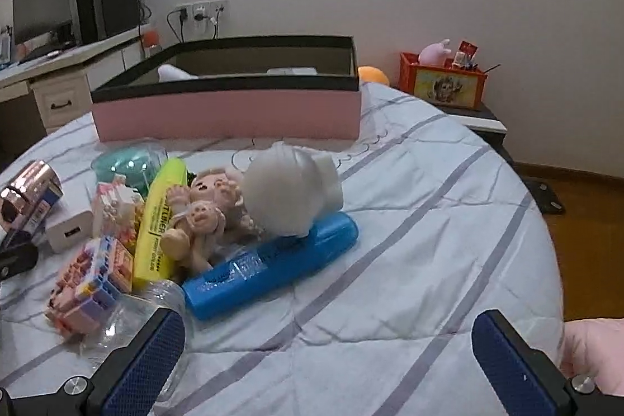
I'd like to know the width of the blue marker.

Maybe 2.5 cm.

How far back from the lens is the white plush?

The depth is 16.3 cm.

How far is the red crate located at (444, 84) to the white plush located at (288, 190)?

They're about 122.8 cm apart.

